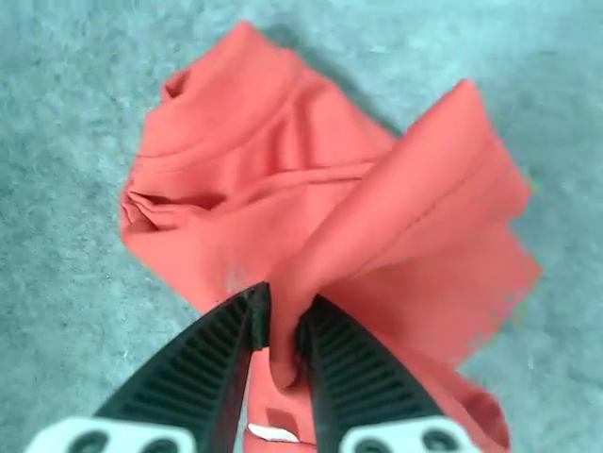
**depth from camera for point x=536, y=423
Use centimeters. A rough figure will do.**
23cm

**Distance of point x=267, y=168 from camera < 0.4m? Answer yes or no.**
yes

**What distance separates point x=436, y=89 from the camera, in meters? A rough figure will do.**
0.18m

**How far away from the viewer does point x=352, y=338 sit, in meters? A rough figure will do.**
0.11m

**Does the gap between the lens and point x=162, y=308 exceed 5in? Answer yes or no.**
yes

